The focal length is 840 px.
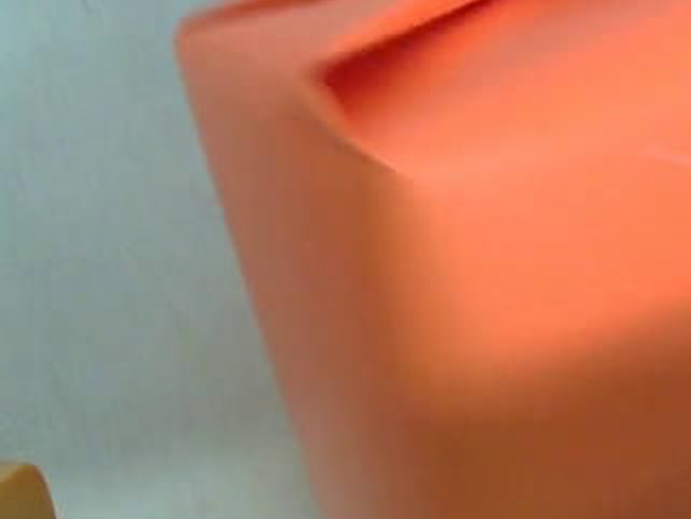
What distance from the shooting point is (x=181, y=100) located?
0.228 metres

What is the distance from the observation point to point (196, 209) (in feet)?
0.720

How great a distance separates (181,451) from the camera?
0.203m

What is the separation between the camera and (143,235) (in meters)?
0.216

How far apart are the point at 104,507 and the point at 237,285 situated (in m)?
0.057

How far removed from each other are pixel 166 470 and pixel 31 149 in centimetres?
8.6

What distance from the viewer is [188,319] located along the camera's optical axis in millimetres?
211

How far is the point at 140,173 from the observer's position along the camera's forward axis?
22.0cm

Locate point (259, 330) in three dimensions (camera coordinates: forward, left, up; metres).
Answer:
(0.211, 0.020, -0.017)

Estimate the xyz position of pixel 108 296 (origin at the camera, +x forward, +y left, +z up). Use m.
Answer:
(0.210, 0.056, -0.008)

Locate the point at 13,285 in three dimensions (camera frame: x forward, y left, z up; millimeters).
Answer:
(208, 76, -6)

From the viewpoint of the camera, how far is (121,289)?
21.1 centimetres

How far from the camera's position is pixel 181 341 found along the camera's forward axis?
210mm

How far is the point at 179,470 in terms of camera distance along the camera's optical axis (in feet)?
0.660

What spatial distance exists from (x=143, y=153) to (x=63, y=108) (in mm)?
23
